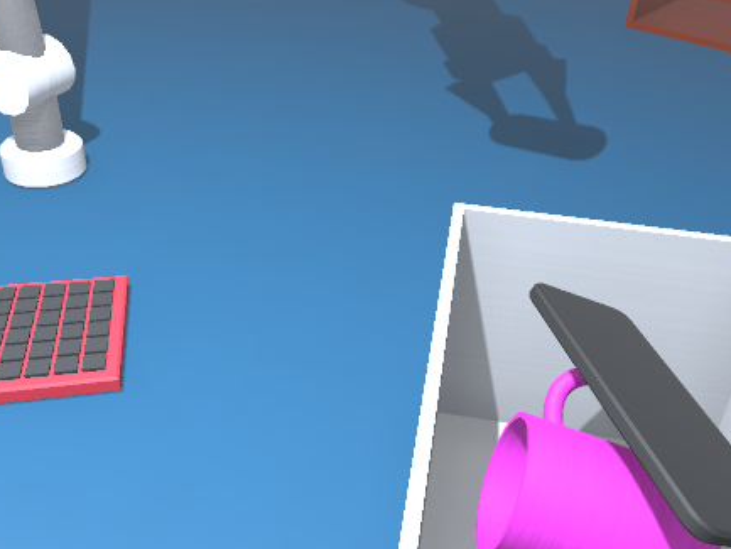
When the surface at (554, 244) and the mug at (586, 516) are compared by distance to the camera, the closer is the mug at (586, 516).
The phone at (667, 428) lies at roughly 13.7 in from the camera.
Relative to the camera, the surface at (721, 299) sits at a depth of 18.1 in.
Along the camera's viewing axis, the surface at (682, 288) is 18.1 in out.
